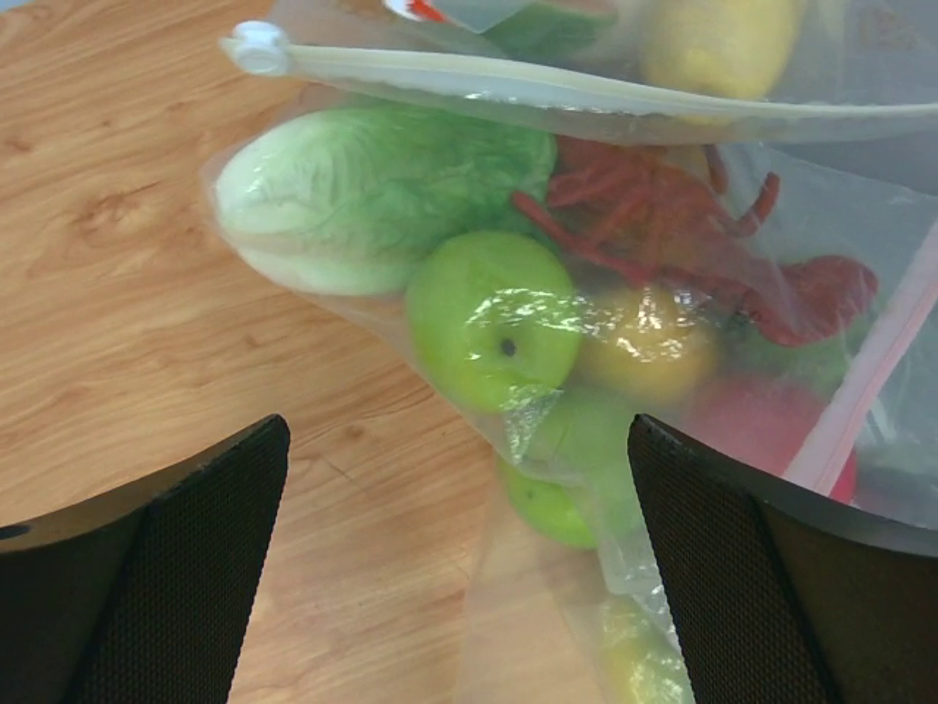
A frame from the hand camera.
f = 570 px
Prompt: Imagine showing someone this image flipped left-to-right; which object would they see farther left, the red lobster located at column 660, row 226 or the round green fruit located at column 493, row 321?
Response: the red lobster

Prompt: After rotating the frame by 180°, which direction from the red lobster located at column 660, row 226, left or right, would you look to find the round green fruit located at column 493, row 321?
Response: right

